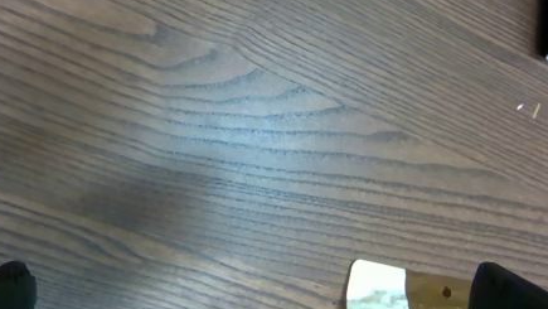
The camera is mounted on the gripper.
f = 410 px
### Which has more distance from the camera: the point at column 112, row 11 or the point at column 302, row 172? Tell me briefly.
The point at column 302, row 172 lies farther out.

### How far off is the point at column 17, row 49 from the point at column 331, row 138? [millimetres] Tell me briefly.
Approximately 201 mm.

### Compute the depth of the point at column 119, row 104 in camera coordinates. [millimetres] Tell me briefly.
Its depth is about 238 mm.

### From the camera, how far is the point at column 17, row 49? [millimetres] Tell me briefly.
It's 220 mm away.

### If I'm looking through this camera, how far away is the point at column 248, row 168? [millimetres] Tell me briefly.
Roughly 265 mm.

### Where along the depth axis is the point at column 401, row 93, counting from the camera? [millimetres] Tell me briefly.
That's 300 mm.

